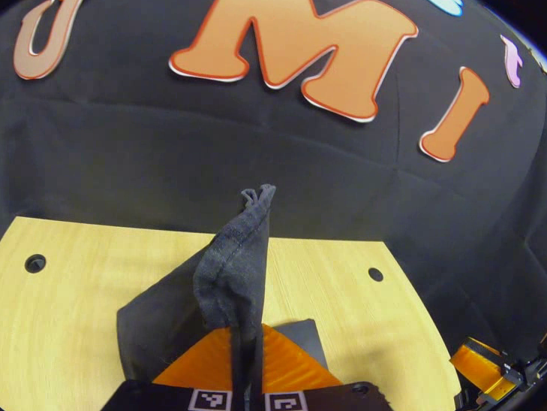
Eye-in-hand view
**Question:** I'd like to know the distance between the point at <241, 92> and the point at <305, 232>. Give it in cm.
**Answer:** around 42.5 cm

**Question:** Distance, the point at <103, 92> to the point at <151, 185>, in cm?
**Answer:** around 23.8 cm

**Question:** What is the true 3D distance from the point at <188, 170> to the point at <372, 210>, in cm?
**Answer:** around 45.3 cm

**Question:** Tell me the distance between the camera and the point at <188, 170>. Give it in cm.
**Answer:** around 43.7 cm

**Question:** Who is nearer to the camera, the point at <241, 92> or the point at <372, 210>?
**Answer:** the point at <241, 92>

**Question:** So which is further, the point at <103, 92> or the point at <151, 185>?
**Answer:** the point at <151, 185>

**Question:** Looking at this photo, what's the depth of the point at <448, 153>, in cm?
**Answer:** around 46.3 cm

